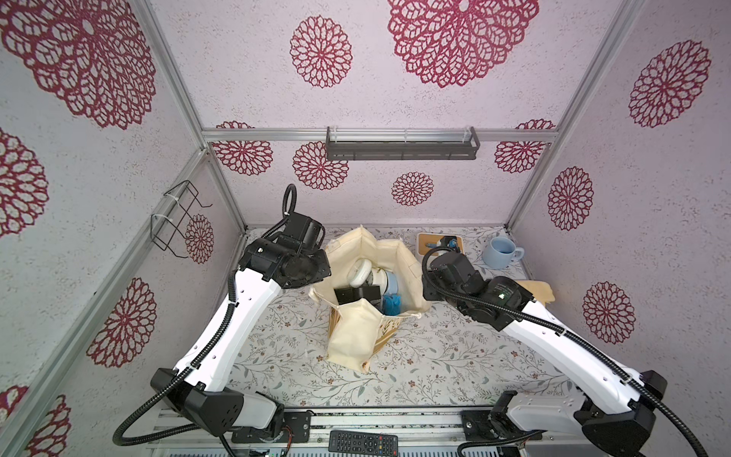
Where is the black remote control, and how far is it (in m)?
(381, 445), 0.719 m
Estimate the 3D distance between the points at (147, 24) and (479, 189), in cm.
114.3
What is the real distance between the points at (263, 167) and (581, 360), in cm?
105.8
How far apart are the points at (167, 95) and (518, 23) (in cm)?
97.9
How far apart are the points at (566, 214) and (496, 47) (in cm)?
56.4
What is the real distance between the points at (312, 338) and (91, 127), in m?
0.743
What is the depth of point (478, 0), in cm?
70.0
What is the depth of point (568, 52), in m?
0.784
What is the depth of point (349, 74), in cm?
81.9
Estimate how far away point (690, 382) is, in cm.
59.6
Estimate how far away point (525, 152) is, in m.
1.018
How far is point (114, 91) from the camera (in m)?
0.630
